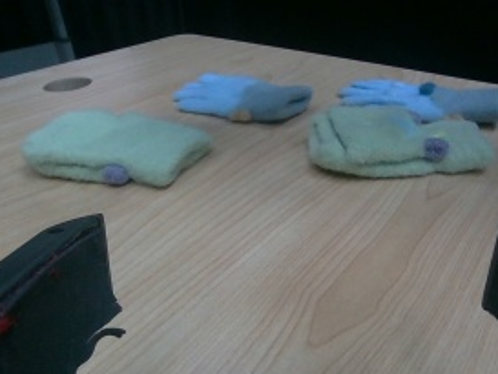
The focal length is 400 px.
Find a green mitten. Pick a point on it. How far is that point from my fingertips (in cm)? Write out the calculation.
Where the fingertips would meet: at (294, 245), depth ≈ 11.4 cm
Green mitten: at (95, 146), depth ≈ 25.6 cm
Forward = object depth - fingertip depth = 25.6 - 11.4 = 14.2 cm
Right of the fingertips ≈ -11.7 cm
Down from the fingertips ≈ -5.4 cm
Straight-line distance = √(forward² + right² + down²) = √(14.2² + (-11.7)² + (-5.4)²) = 19.2 cm
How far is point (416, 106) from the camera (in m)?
0.323
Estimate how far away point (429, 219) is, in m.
0.216
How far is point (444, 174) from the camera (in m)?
0.256
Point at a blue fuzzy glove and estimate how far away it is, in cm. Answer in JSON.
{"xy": [431, 101], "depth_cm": 32.9}
